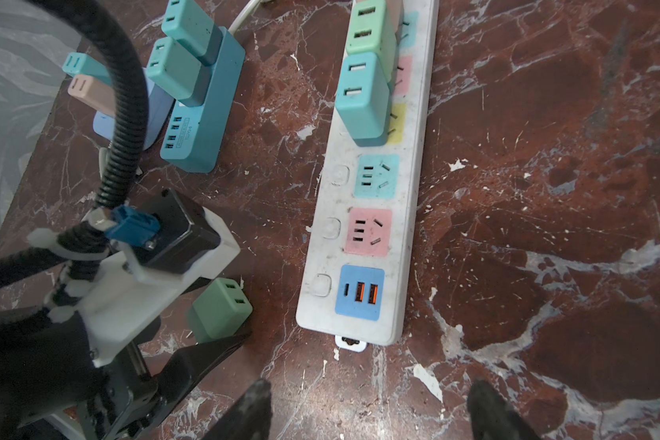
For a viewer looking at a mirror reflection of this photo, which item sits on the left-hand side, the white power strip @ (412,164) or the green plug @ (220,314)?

the white power strip

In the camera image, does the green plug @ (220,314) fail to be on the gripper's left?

no

